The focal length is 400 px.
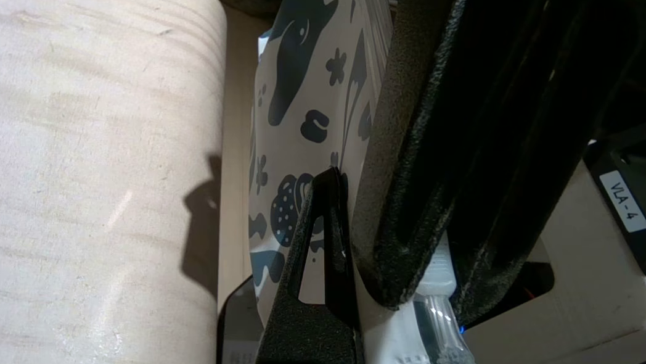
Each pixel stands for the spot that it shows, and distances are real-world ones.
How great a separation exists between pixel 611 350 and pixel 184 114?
29.8 cm

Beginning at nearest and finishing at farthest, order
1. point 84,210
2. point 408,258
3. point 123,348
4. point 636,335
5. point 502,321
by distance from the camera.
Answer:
point 408,258 → point 123,348 → point 84,210 → point 636,335 → point 502,321

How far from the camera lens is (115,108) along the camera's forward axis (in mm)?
207

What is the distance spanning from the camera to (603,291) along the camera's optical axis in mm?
242

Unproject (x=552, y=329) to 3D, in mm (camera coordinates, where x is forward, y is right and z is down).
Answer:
(270, 153, 99)

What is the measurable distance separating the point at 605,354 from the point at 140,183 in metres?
0.301

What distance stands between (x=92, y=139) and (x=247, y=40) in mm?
1335

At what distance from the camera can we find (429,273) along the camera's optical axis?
6.3 centimetres

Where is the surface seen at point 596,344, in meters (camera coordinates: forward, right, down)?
(0.243, 0.164, 0.098)

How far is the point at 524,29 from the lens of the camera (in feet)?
0.180

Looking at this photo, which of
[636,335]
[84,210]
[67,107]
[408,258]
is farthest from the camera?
[636,335]

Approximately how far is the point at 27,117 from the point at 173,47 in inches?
3.82

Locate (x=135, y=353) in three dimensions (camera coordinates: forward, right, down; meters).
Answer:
(0.149, -0.073, 0.067)

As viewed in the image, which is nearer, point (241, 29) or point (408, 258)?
point (408, 258)

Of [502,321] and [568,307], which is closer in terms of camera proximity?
[568,307]

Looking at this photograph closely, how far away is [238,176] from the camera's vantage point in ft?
3.610

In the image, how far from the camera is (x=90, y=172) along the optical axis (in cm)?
18.2

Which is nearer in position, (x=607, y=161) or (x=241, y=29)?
(x=607, y=161)

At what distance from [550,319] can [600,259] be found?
0.056 m

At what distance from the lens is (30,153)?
0.175 metres

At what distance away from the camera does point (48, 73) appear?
0.203 metres

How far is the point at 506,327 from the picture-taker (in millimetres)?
308
